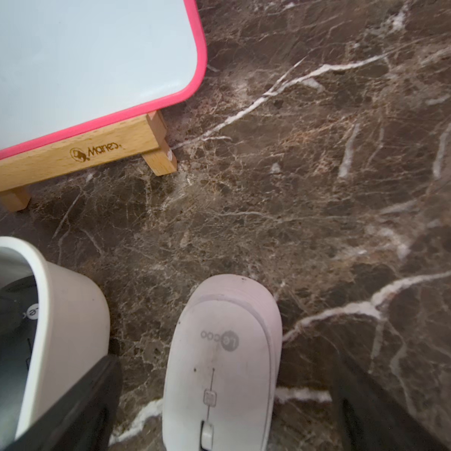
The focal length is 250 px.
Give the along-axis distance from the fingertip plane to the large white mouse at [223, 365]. It's 2.1 centimetres.
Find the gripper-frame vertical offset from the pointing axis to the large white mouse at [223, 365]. You'd move 2.6 centimetres down.
